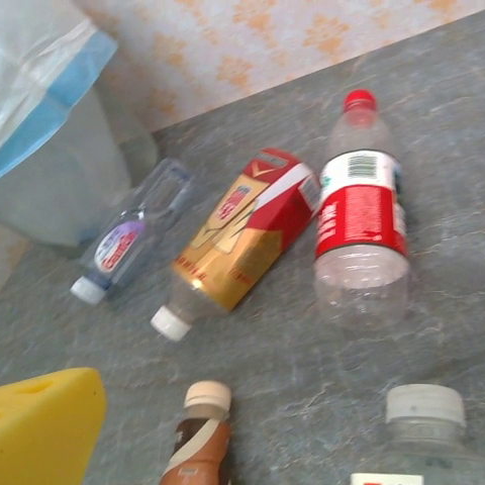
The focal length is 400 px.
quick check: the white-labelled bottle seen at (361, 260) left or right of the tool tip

right

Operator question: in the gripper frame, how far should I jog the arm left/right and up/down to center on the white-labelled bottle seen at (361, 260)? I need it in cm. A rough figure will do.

4 to the right / 5 down

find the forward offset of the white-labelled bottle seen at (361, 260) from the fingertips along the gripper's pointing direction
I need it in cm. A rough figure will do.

15

